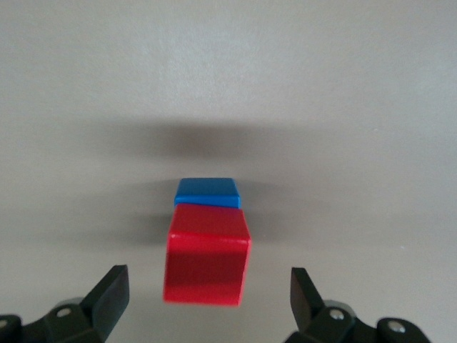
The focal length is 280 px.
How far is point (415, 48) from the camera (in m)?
0.239
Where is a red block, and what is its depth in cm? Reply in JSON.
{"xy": [208, 253], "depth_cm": 16.4}
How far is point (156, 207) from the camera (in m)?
0.254
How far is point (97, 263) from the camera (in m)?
0.263
